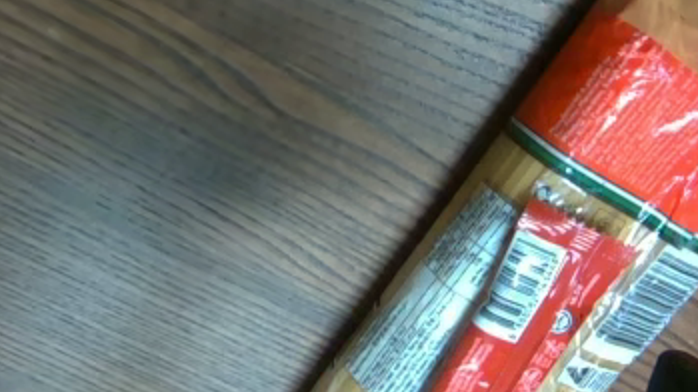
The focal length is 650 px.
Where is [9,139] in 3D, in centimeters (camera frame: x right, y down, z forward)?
(-11.5, -1.9, 21.0)

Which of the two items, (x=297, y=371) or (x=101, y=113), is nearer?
(x=101, y=113)

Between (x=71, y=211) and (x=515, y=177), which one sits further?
(x=71, y=211)

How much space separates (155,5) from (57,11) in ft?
0.103

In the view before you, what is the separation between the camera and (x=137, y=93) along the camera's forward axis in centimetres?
20.7

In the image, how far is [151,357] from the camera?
0.815 ft

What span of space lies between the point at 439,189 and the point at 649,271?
0.069 m

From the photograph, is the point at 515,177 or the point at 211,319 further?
the point at 211,319

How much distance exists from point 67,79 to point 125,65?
0.020m

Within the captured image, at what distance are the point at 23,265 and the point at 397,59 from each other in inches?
6.01

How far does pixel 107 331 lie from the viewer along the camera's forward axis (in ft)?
0.796

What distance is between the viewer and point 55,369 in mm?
248

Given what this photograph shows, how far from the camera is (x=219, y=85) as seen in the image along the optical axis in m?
0.209

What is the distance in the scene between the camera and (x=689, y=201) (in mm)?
199

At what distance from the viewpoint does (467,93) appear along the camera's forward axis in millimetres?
216

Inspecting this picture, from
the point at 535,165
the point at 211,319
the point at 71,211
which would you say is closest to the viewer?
the point at 535,165

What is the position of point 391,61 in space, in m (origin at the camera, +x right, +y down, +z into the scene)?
(0.013, -0.044, 0.210)

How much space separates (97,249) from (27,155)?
0.041 meters

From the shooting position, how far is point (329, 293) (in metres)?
0.242

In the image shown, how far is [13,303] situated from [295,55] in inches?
5.55

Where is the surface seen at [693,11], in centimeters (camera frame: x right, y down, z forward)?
(9.6, -5.2, 18.8)

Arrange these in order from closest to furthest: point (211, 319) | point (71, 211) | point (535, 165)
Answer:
point (535, 165) < point (71, 211) < point (211, 319)

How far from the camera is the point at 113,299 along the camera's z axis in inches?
9.34
